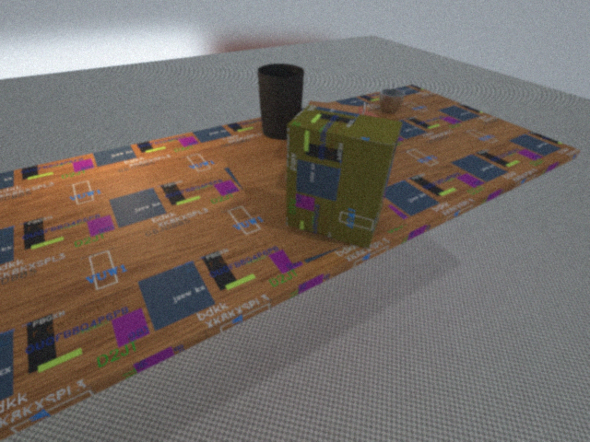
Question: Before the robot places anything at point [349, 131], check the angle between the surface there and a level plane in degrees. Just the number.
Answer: 1

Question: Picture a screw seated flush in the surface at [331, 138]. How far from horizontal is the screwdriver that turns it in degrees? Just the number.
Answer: 1

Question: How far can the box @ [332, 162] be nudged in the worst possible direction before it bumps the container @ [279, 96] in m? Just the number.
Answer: 0.29

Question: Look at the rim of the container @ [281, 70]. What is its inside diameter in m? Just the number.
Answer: 0.12

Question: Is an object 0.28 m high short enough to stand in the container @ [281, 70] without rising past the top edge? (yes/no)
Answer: no

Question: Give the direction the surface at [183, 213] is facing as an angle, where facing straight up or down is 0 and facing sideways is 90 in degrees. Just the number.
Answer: 0

